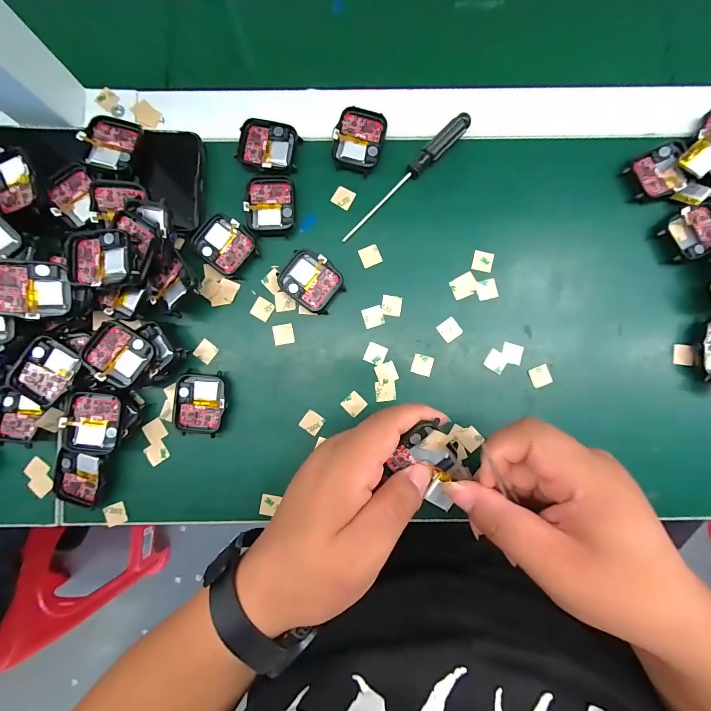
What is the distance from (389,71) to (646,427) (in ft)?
2.90

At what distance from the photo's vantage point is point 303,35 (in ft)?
2.20

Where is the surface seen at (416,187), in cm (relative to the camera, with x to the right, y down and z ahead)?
(4.8, -13.2, 26.2)

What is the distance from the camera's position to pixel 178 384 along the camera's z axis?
24.6 cm

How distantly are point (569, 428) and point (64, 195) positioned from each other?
0.41 metres

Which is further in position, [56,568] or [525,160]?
[56,568]

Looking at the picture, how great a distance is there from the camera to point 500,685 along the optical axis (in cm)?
19.8

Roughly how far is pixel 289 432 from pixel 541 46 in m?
1.44

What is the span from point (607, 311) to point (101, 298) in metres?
0.38

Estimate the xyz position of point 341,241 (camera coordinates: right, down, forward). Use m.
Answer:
(-0.011, -0.089, 0.260)

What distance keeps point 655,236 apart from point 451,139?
176mm

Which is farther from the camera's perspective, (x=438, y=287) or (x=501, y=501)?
(x=438, y=287)

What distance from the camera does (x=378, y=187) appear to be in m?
0.26

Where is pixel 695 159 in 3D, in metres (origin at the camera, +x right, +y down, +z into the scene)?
(0.252, -0.145, 0.247)

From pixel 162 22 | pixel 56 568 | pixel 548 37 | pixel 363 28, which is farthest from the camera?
pixel 548 37

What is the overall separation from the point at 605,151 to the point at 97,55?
68.8 centimetres

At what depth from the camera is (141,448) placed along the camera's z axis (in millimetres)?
254

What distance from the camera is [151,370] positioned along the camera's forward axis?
23.5cm

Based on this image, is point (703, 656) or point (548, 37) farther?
point (548, 37)

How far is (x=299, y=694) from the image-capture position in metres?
0.20

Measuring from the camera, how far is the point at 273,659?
0.18 meters

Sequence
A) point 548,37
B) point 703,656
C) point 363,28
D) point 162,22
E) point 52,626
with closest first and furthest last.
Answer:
point 703,656, point 162,22, point 52,626, point 363,28, point 548,37

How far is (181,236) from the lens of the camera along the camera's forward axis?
25.9 cm
